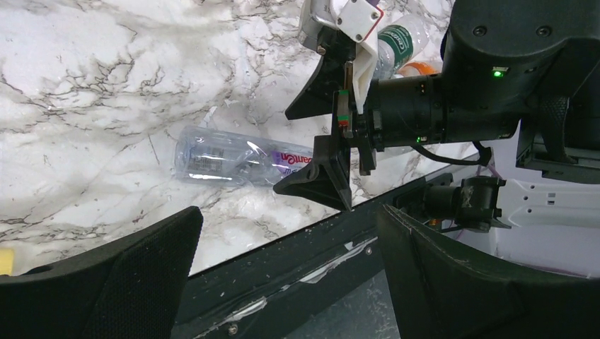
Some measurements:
does the surface at <55, 61> sit closer to the lens than the surface at <247, 188> does
a) Yes b) No
a)
So is the surface at <216, 211> further from the camera than 100mm, would you say?
a) Yes b) No
a)
The surface at <361, 64> and the surface at <556, 197>: which of them is farther from the lens?
a) the surface at <361, 64> b) the surface at <556, 197>
b)
What depth would a depth sensor at the camera report for the surface at <547, 121>?
a) 289mm b) 196mm
b)
Say the depth of the surface at <129, 129>.
a) 713mm b) 289mm c) 184mm d) 454mm
b)
